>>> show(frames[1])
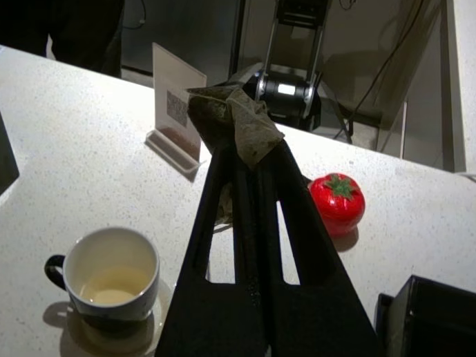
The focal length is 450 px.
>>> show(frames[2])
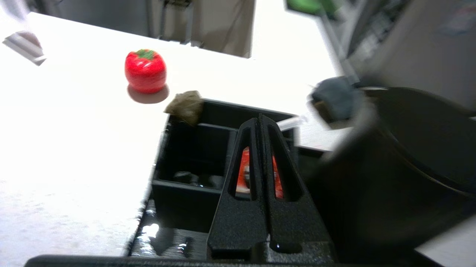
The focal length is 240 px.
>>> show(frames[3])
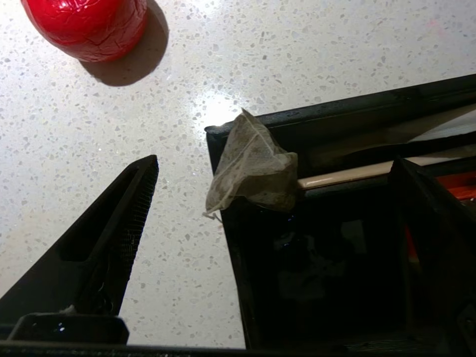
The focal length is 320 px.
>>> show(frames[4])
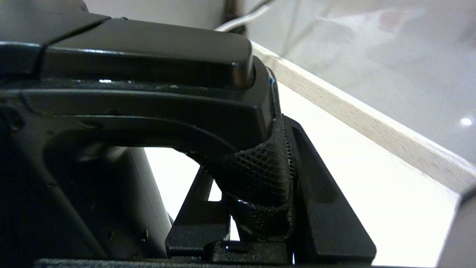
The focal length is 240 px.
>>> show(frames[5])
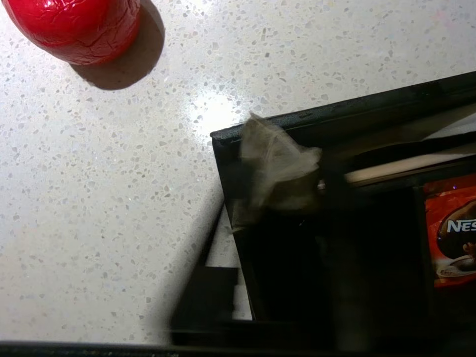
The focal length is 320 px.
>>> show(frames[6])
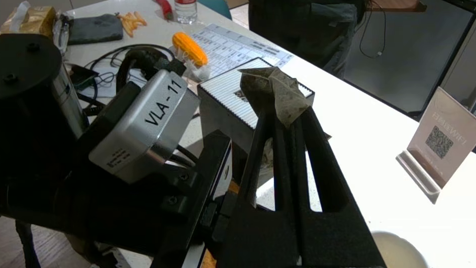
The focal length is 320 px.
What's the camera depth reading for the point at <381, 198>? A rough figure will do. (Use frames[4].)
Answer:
Somewhere near 32 centimeters.
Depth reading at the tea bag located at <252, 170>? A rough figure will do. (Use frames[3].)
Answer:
12 centimeters from the camera.
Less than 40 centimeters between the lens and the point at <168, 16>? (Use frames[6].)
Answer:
No
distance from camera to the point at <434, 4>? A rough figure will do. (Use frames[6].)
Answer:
Roughly 130 centimeters from the viewpoint.
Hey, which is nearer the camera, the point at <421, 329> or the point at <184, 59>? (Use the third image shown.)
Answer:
The point at <421, 329> is closer.
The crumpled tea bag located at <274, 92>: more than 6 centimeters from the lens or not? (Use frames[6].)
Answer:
Yes
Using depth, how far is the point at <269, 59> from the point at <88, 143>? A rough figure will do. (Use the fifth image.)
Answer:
Straight line: 14 centimeters.
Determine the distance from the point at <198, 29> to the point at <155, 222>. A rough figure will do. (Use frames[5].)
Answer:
14 centimeters or so.
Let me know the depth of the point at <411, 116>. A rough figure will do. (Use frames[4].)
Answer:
I'd say 38 centimeters.
